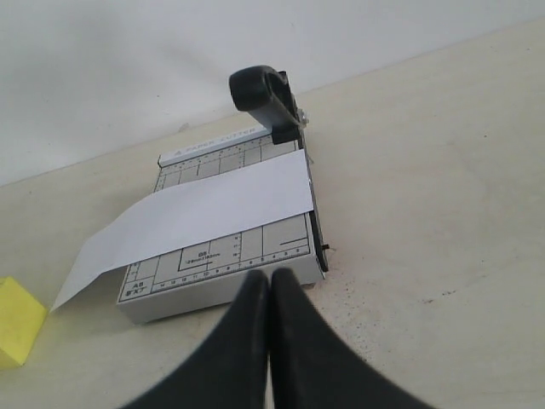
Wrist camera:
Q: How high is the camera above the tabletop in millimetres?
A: The camera is at 280mm.
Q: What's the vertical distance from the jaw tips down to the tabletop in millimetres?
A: The drop is 186mm.
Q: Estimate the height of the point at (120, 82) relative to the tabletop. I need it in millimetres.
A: It's 106mm up.
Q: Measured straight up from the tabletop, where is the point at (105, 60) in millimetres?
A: Its height is 140mm.
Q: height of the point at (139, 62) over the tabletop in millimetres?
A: It's 122mm up.
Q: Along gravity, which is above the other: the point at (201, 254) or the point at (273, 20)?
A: The point at (273, 20) is higher.
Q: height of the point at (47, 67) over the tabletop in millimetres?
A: It's 158mm up.
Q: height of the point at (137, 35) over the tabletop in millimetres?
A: Its height is 157mm.
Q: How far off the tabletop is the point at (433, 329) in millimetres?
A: It's 0mm up.
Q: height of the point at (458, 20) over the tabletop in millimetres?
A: Its height is 32mm.
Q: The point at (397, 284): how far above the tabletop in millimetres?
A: Its height is 0mm.
